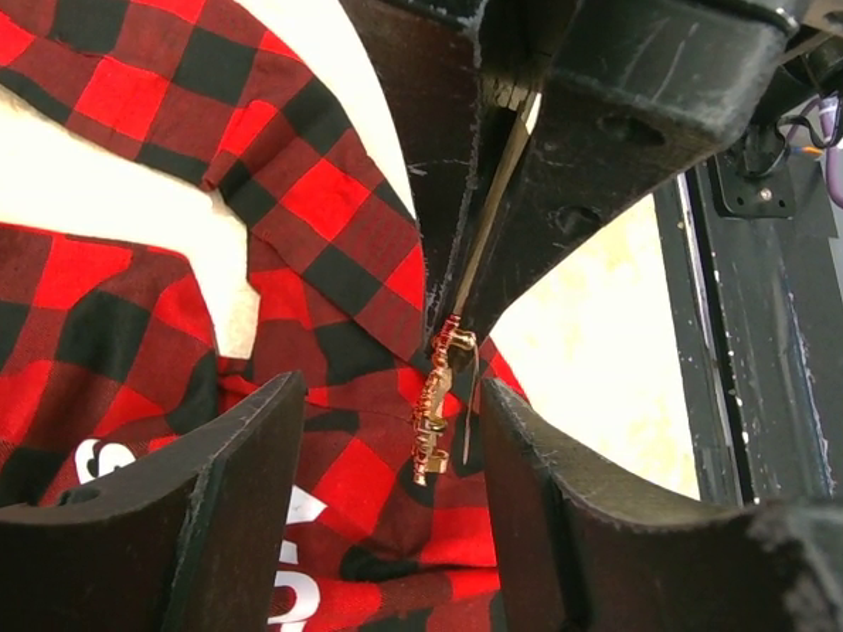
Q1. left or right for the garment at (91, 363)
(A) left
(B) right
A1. (A) left

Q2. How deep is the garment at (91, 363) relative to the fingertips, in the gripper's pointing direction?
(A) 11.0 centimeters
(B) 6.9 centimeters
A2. (B) 6.9 centimeters

